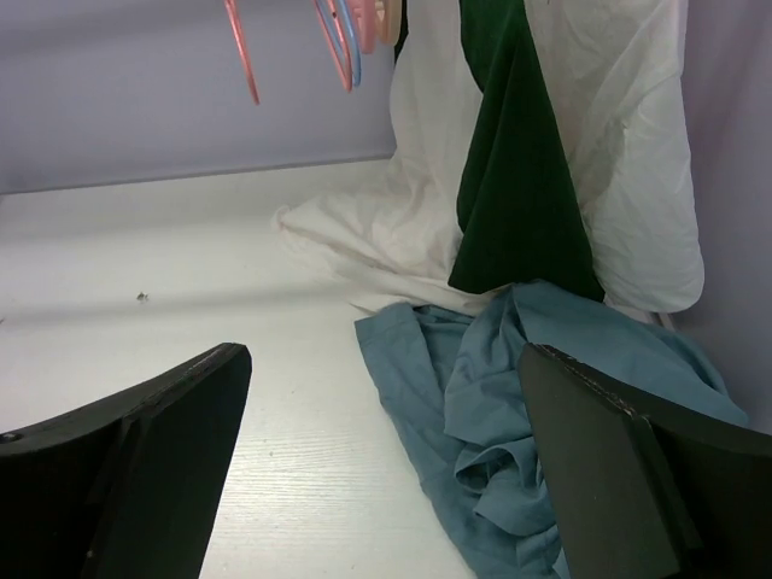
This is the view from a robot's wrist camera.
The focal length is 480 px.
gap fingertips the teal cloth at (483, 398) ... 0.30 m
